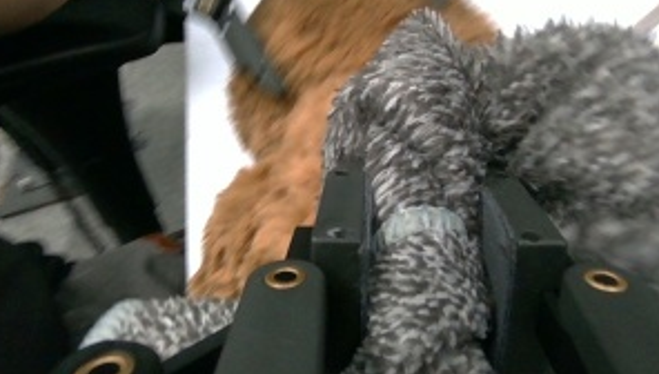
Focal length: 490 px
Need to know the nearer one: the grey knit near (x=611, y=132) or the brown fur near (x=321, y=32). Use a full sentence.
In the depth comparison of the grey knit near (x=611, y=132) and the brown fur near (x=321, y=32), the closer one is the grey knit.
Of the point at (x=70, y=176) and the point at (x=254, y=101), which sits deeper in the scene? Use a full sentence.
Of the point at (x=70, y=176) and the point at (x=254, y=101), the one sitting further away is the point at (x=70, y=176).
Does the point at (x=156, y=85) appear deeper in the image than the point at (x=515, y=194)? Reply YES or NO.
YES
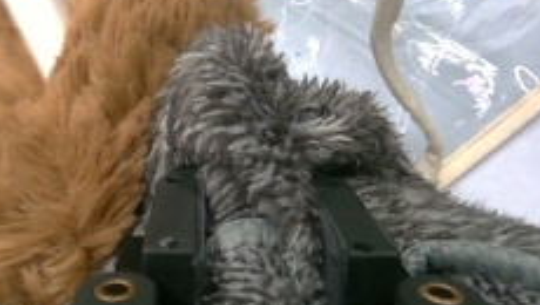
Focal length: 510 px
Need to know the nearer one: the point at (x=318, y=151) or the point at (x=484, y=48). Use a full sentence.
In the depth comparison of the point at (x=318, y=151) and the point at (x=484, y=48), the closer one is the point at (x=318, y=151).
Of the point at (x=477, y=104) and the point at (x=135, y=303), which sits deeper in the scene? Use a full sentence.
Of the point at (x=477, y=104) and the point at (x=135, y=303), the one sitting further away is the point at (x=477, y=104).
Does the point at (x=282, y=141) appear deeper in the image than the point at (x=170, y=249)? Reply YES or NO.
YES
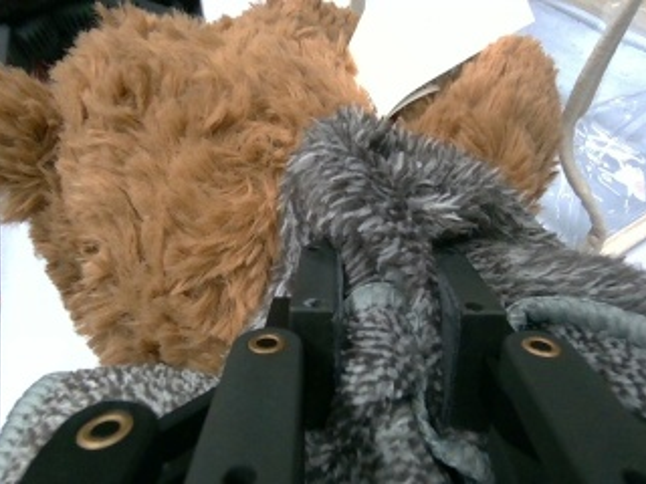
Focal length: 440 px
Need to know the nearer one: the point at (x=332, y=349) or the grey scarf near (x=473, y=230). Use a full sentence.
In the depth comparison of the point at (x=332, y=349) and the grey scarf near (x=473, y=230), the closer one is the point at (x=332, y=349).
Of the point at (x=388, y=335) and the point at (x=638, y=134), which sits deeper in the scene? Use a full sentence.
Of the point at (x=388, y=335) and the point at (x=638, y=134), the one sitting further away is the point at (x=638, y=134).
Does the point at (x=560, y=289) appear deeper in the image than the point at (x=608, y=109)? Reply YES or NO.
NO
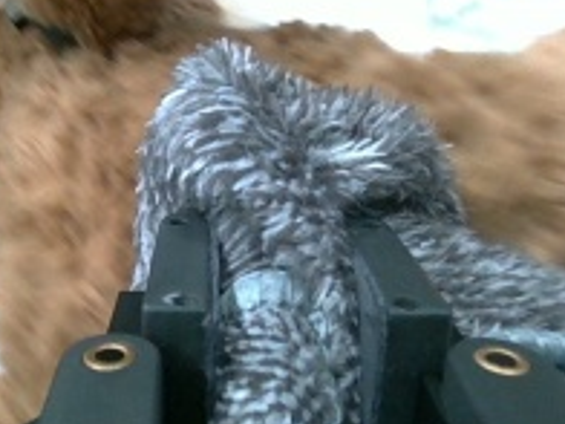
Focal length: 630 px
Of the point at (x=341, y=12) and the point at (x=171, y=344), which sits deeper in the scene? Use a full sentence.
Of the point at (x=341, y=12) and the point at (x=171, y=344), the one sitting further away is the point at (x=341, y=12).
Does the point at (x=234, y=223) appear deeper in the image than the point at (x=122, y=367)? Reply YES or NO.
YES
